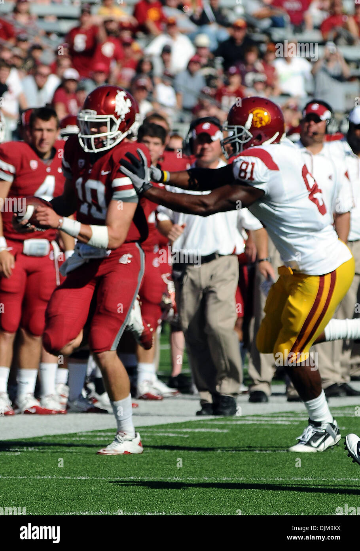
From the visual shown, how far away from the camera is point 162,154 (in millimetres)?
7898

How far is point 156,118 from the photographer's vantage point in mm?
8078

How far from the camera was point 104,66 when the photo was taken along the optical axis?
45.8 ft

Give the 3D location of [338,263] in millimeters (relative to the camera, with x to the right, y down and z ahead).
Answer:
(838, -64, 5020)

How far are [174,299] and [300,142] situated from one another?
2.02 metres

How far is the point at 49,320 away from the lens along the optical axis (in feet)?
16.7

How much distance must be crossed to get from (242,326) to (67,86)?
192 inches

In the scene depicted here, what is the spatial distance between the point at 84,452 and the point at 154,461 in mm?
457

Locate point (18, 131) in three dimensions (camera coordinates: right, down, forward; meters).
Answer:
(-2.05, -1.82, 12.03)

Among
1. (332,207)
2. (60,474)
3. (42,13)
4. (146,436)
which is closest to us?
(60,474)

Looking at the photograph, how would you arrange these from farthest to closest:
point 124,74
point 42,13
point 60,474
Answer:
point 42,13 > point 124,74 > point 60,474

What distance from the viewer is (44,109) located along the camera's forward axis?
270 inches

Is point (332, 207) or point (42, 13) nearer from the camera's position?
point (332, 207)

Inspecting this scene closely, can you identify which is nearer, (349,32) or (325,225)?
(325,225)

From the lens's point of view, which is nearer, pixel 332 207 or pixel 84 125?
pixel 84 125

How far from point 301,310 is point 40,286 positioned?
2.52 m

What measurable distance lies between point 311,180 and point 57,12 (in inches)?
501

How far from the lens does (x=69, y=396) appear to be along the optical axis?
6.93 metres

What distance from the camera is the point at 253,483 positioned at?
4344 millimetres

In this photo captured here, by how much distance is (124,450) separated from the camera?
5133mm

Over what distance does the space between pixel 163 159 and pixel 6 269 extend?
1.98m

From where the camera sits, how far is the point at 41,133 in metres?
6.80

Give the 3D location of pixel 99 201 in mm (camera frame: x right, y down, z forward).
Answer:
(-432, -396, 5121)
